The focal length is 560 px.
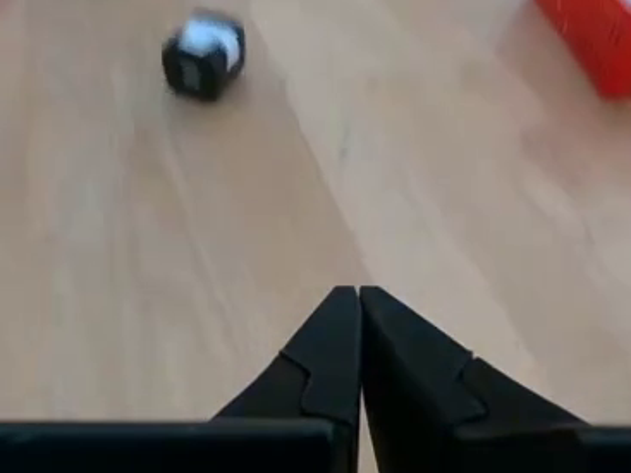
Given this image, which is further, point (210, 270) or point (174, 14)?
point (174, 14)

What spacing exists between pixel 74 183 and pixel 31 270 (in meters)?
0.051

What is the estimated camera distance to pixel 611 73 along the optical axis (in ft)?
1.030

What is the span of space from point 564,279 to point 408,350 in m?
0.194

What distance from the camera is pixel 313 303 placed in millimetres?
231

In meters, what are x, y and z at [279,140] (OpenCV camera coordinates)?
(-0.019, -0.050, 0.290)

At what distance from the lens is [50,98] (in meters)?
0.301

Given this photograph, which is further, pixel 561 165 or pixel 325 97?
pixel 325 97

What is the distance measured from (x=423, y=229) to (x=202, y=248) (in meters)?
0.101

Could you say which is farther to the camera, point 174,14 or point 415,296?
point 174,14

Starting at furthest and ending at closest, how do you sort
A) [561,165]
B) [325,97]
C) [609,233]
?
[325,97] → [561,165] → [609,233]

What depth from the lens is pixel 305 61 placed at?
0.334 m

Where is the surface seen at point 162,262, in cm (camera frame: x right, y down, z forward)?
(-6.6, 1.1, 24.0)

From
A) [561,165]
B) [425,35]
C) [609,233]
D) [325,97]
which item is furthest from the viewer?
[425,35]

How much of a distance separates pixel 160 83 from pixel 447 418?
0.294 meters

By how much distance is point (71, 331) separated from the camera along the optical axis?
21.7 cm

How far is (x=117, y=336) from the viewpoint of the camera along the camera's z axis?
0.217m

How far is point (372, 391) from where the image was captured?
0.087 meters

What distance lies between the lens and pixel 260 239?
0.250m

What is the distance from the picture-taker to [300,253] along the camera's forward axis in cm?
24.6

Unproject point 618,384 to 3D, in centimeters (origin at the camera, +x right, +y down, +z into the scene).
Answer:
(11.5, 5.6, 21.6)

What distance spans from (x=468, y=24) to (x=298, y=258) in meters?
0.223
